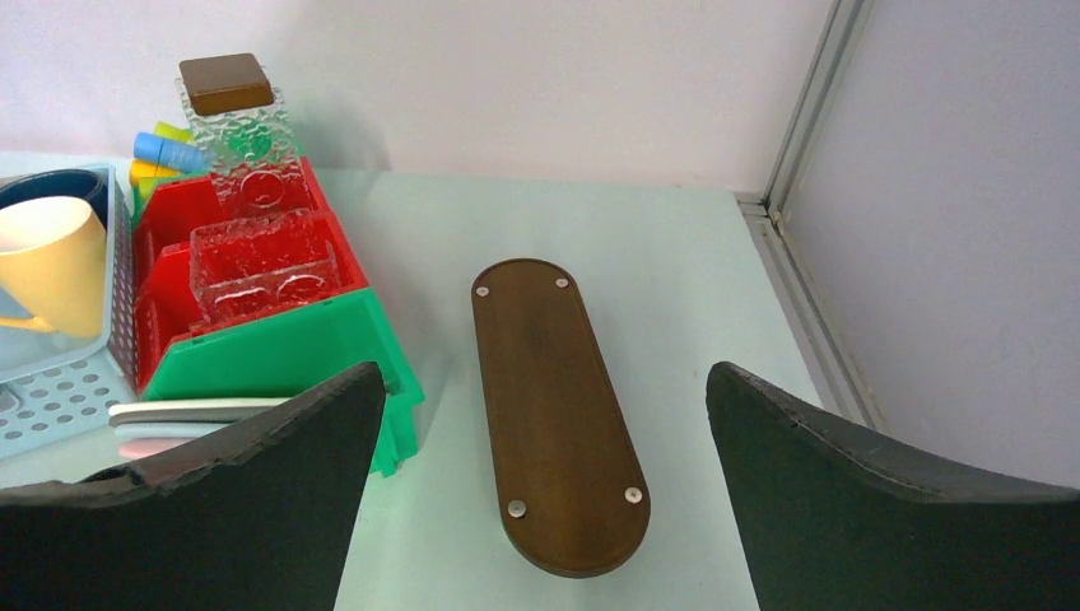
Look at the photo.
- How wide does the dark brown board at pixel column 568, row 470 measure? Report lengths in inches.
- 4.0 in
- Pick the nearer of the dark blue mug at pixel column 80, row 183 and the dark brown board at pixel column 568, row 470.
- The dark brown board
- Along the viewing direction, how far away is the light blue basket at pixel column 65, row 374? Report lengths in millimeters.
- 378 mm
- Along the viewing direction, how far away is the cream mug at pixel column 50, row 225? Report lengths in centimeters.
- 45.3 cm
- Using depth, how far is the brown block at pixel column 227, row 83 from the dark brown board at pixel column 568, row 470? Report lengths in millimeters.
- 417 mm
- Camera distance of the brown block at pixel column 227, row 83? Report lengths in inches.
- 17.7 in
